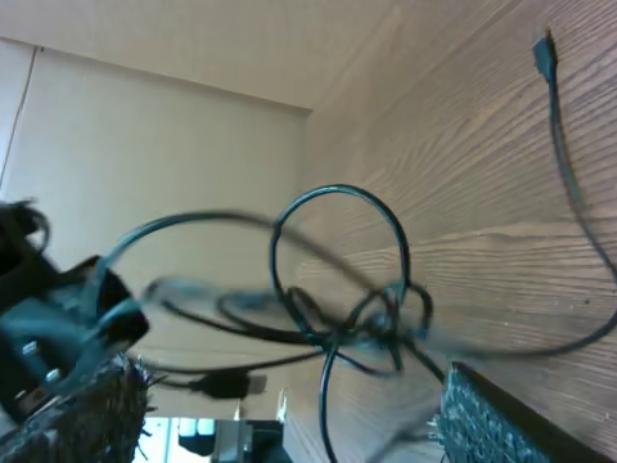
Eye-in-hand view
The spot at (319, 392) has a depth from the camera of 0.73 m.
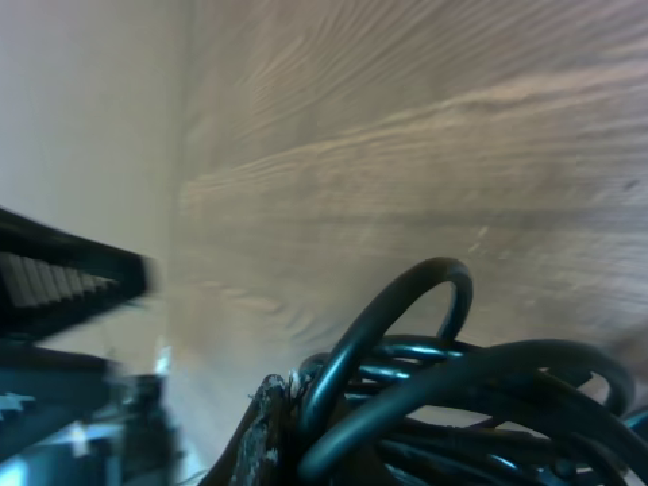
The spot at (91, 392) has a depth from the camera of 0.11 m.
